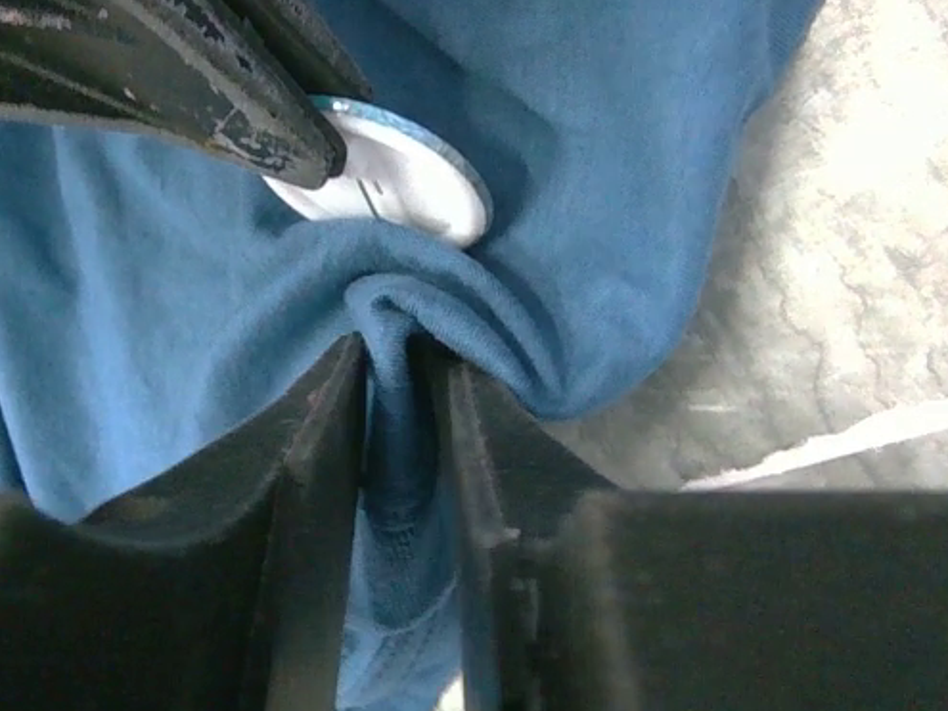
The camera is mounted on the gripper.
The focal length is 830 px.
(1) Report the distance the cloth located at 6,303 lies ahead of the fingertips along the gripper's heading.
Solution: Roughly 46 mm.
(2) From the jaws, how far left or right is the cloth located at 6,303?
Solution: About 106 mm to the left, I think.
